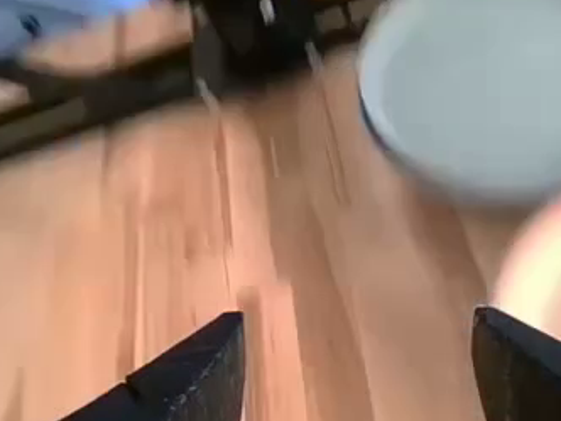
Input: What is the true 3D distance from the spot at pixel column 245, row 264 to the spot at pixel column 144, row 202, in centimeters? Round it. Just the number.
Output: 13
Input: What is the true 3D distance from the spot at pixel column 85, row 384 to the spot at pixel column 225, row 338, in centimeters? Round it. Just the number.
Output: 38
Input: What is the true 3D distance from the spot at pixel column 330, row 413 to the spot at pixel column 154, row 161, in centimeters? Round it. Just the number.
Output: 29
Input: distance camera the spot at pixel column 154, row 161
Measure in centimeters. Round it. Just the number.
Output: 53
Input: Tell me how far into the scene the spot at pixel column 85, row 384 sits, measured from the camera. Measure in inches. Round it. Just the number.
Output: 17
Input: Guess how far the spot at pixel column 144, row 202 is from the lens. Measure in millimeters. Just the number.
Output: 505
